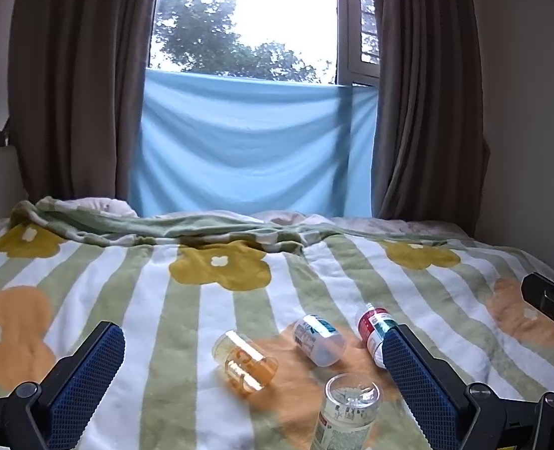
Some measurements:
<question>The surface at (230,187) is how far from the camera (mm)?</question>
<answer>Around 1297 millimeters.</answer>
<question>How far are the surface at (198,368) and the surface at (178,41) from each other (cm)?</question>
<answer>127.1 centimeters or so.</answer>
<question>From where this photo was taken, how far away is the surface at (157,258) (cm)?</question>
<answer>Roughly 70.2 centimeters from the viewpoint.</answer>
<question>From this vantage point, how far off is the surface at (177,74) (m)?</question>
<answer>Looks like 1.122 meters.</answer>
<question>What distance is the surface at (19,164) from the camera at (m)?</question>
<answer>The surface at (19,164) sits about 0.867 meters away.</answer>
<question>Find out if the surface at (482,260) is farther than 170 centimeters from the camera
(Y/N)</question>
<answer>N</answer>
